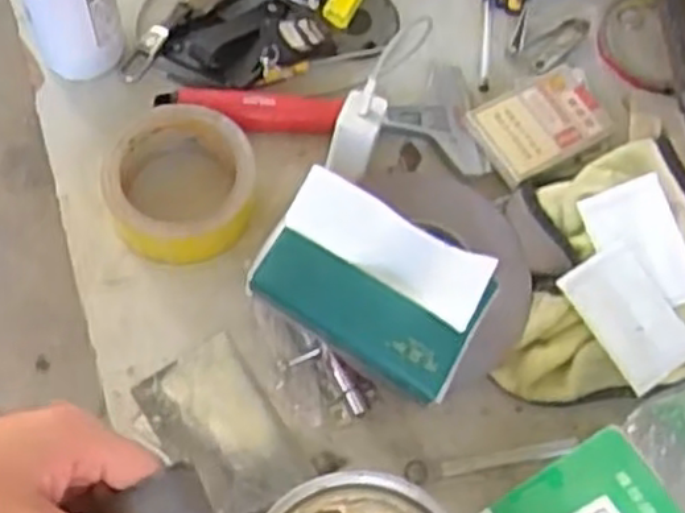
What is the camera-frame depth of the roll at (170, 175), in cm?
65.0
